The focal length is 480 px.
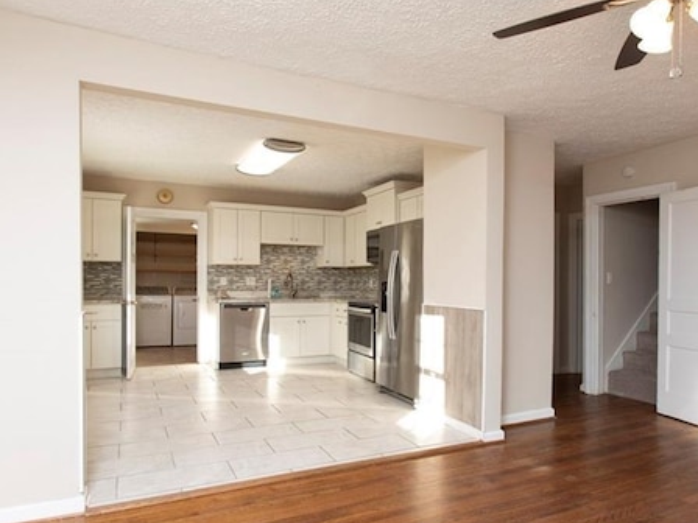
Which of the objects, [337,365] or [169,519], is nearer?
[169,519]

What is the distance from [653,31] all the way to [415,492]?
247 cm

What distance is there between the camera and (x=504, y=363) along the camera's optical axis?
3.99 meters

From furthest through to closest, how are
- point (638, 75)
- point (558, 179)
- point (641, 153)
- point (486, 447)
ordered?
point (558, 179) > point (641, 153) > point (486, 447) > point (638, 75)

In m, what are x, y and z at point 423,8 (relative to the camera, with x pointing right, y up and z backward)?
(0.35, 1.17, -2.25)

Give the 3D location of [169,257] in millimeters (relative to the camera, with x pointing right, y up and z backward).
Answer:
(-3400, 62, -9553)

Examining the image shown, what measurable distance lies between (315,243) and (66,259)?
4.68 m

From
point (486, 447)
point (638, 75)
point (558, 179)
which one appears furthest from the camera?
point (558, 179)

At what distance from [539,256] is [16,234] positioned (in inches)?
146

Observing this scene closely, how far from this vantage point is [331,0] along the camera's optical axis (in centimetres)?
222

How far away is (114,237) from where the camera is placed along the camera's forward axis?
6.13 m

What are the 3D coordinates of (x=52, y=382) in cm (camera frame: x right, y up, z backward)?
(-145, -60, -248)

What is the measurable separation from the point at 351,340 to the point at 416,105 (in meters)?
3.47

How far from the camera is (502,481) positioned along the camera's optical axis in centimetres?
279

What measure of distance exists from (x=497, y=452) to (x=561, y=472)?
0.49 meters

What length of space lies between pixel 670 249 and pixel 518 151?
1604 millimetres

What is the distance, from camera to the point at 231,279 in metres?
7.03

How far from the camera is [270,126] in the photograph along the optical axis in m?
4.06

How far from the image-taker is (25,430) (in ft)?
7.99

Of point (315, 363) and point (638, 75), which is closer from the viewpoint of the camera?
point (638, 75)

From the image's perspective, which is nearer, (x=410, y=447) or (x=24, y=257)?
(x=24, y=257)

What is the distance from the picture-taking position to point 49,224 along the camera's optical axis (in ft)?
8.18

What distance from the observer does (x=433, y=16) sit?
7.59 feet
